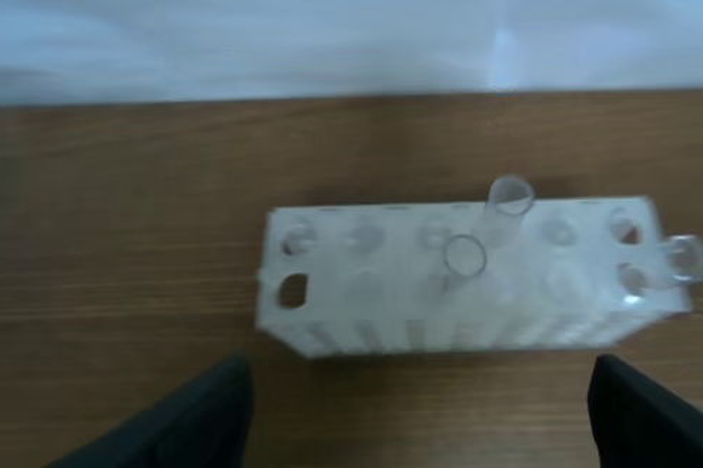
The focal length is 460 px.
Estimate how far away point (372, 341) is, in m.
0.245
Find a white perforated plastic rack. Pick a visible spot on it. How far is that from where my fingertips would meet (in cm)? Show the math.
Where the fingertips would meet: pixel (419, 383), depth ≈ 9.7 cm
White perforated plastic rack: pixel (385, 304), depth ≈ 19.9 cm
Ahead = object depth − fingertip depth = 19.9 − 9.7 = 10.2 cm
Right of the fingertips ≈ -1.5 cm
Down from the fingertips ≈ 0.4 cm
Straight-line distance = √(ahead² + right² + down²) = √(10.2² + (-1.5)² + 0.4²) = 10.3 cm
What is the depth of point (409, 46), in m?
0.322
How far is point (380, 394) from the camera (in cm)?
26.3
